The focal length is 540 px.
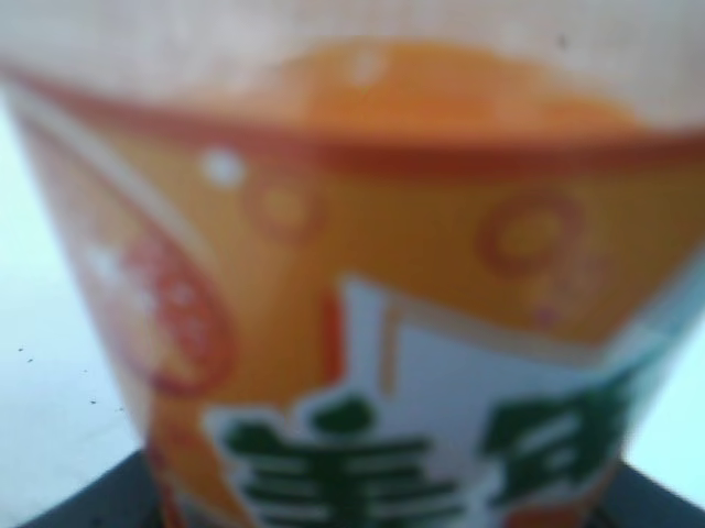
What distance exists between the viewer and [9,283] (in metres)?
0.25

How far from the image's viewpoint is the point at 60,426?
188 mm

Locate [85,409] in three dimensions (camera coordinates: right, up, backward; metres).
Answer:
(-0.094, -0.058, -0.193)

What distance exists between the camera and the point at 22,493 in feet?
0.56

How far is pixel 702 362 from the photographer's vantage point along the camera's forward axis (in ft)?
0.67

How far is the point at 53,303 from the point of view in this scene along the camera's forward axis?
235mm

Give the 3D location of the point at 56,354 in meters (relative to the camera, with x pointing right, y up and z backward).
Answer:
(-0.115, -0.043, -0.213)

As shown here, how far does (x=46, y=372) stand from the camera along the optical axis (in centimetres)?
20.7

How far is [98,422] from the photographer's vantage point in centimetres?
18.9

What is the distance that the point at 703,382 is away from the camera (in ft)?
0.65

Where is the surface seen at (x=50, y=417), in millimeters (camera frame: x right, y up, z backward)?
(-106, -60, -191)

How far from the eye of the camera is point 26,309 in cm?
23.3
